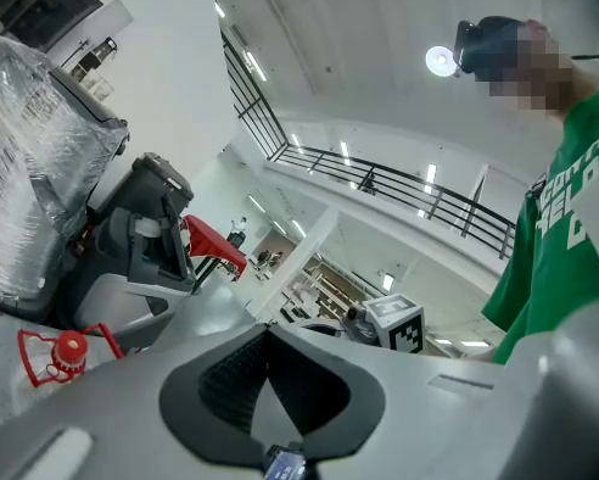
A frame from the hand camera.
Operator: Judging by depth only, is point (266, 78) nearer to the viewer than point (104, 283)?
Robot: no
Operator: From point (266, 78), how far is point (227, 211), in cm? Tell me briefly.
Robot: Straight line: 513 centimetres.
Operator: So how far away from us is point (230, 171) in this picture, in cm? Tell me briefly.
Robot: Looks like 511 centimetres.
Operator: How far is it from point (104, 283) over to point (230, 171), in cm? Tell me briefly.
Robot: About 529 centimetres apart.
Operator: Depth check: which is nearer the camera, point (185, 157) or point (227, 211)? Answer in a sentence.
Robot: Point (185, 157) is the nearer one.
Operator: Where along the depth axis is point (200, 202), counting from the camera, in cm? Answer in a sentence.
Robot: It's about 487 centimetres away.
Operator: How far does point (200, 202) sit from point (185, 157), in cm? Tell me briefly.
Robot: Close to 339 centimetres.
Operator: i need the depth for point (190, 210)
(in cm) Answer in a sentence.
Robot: The camera is 473 centimetres from point (190, 210).
